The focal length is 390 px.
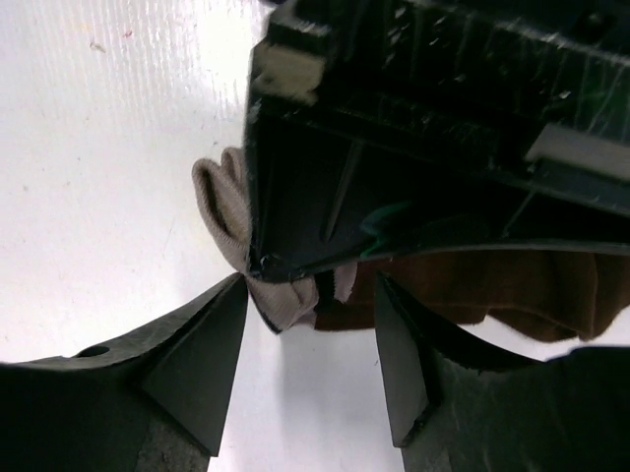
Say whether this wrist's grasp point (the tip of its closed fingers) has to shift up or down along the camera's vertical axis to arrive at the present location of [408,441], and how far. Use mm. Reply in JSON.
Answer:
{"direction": "down", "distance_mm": 30}

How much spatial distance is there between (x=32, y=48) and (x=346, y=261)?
6.37 inches

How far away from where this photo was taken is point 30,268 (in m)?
0.186

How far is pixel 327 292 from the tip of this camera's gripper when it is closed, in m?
0.012

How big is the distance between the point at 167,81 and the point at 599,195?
158 millimetres

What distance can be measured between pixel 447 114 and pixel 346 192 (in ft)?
0.121

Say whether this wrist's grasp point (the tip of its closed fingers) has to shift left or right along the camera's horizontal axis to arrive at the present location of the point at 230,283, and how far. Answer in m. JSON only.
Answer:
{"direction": "left", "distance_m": 0.026}

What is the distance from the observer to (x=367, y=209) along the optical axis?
0.104m

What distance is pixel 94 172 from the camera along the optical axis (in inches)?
6.80

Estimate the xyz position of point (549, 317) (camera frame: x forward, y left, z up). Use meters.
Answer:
(0.160, -0.094, -0.035)

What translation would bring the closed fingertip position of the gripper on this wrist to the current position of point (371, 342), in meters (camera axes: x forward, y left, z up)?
(0.032, -0.028, -0.032)

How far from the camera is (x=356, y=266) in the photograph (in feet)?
0.512

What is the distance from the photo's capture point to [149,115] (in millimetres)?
165

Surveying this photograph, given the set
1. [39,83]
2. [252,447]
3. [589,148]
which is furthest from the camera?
[252,447]

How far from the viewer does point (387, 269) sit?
16.5 centimetres

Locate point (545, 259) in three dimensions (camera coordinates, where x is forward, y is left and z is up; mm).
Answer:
(157, -91, -10)

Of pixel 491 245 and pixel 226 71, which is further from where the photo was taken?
pixel 226 71

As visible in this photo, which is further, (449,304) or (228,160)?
(449,304)

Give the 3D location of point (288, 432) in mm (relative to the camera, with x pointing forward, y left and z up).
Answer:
(196, 17, -101)

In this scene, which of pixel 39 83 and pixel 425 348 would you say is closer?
pixel 425 348

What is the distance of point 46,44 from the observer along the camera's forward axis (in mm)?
161

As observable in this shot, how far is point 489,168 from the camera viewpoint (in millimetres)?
72

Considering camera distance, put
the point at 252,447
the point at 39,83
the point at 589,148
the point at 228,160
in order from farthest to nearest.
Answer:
the point at 252,447, the point at 39,83, the point at 228,160, the point at 589,148

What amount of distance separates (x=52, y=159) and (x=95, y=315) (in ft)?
0.250

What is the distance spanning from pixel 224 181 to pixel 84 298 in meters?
0.111

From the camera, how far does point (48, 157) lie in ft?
0.566

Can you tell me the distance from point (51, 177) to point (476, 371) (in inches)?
7.67
